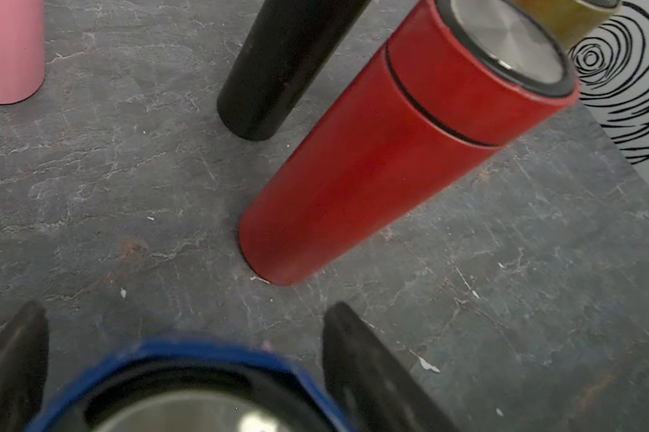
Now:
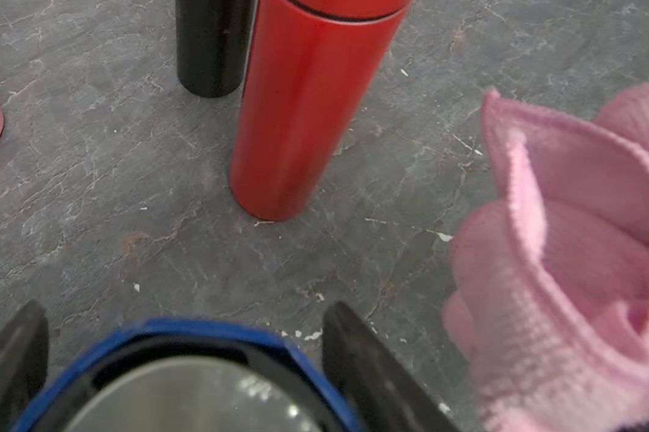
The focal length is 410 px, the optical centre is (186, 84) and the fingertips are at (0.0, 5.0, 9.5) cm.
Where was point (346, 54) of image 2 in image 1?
[430, 161]
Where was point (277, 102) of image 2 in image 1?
[331, 175]
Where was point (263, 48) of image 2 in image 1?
[343, 120]
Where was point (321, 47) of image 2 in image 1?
[409, 145]
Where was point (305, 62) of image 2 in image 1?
[384, 151]
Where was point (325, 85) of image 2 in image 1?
[394, 180]
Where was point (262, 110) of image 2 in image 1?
[311, 176]
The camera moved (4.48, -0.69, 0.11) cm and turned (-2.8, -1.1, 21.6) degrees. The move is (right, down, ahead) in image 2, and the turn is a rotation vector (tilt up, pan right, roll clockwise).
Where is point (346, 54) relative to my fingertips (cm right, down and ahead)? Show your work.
In image 1: (430, 161)
Lens distortion: small
With the camera's turn undone = (430, 161) rotated by (2.8, 1.1, -21.6) degrees = (448, 44)
Disparity in x = 448 − 346 = 102 px
Pixels from centre = 448 − 186 = 262 px
Depth = (focal length × move right − pixels from centre × move ahead) / disparity = (410 × 4.48 − 262 × 0.11) / 102 = (1836.8 − 28.82) / 102 = 1807.98 / 102 = 17.7 cm
Right of the camera = (x − centre x) × depth / focal length = (346 − 186) × 17.7 / 410 = 6.9 cm
Down from the camera = (y − centre y) × depth / focal length = (54 − 84) × 17.7 / 410 = -1.3 cm
Offset = (right, down, depth) − fingertips = (6.9, -1.3, 17.7) − (0.0, 5.0, 9.5) = (6.9, -6.3, 8.2) cm
Between the fingers? no
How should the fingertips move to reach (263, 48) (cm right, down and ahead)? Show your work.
In image 1: (343, 120)
Lens distortion: small
With the camera's turn undone = (343, 120) rotated by (2.8, 1.1, -21.6) degrees = (351, 38)
Disparity in x = 351 − 263 = 88 px
Pixels from centre = 351 − 186 = 165 px
Depth = (focal length × move right − pixels from centre × move ahead) / disparity = (410 × 4.48 − 165 × 0.11) / 88 = (1836.8 − 18.15) / 88 = 1818.65 / 88 = 20.7 cm
Right of the camera = (x − centre x) × depth / focal length = (263 − 186) × 20.7 / 410 = 3.9 cm
Down from the camera = (y − centre y) × depth / focal length = (48 − 84) × 20.7 / 410 = -1.8 cm
Offset = (right, down, depth) − fingertips = (3.9, -1.8, 20.7) − (0.0, 5.0, 9.5) = (3.9, -6.8, 11.2) cm
Between the fingers? no
